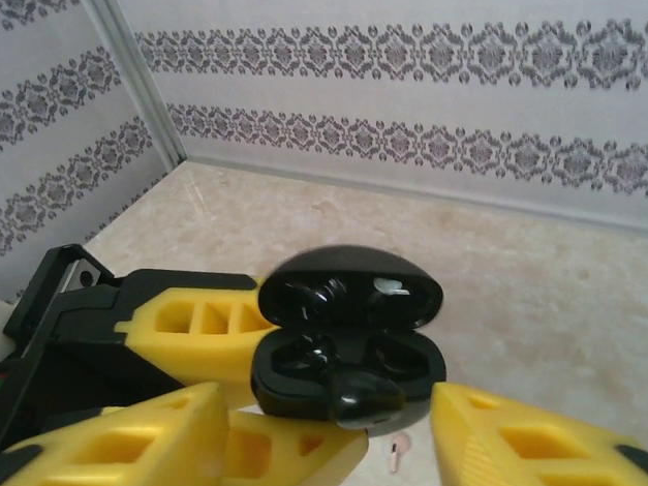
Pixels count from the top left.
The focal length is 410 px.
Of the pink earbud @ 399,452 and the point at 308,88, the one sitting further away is the point at 308,88.
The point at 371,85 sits 23.0 inches from the camera.
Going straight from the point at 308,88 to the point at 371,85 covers 4.2 inches.
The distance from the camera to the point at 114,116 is 30.4 inches.
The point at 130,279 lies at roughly 4.8 inches from the camera.
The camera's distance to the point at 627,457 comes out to 2.3 inches.
